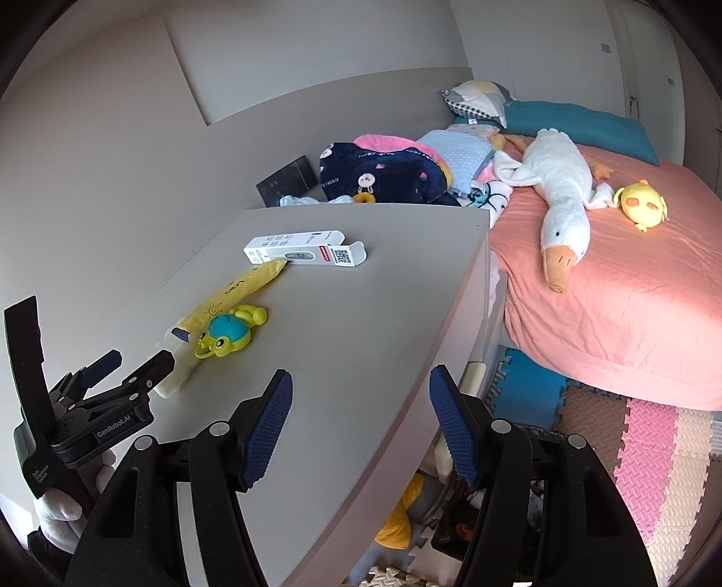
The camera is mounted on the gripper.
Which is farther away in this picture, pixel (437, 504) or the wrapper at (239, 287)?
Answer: pixel (437, 504)
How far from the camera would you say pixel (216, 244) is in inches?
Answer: 18.8 inches
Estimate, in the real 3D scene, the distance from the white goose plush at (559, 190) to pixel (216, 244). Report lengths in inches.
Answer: 35.0 inches
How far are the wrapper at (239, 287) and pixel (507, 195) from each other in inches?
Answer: 32.1 inches
